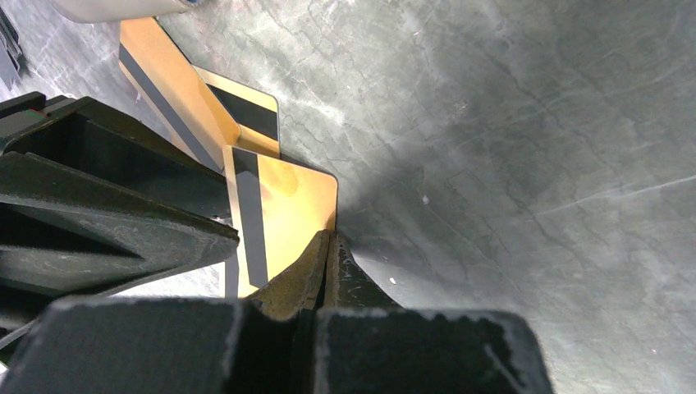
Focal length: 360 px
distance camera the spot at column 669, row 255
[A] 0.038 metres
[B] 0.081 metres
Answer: B
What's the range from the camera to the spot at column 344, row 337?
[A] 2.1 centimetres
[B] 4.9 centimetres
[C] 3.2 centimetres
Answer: C
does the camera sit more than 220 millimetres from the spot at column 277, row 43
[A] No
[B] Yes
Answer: A
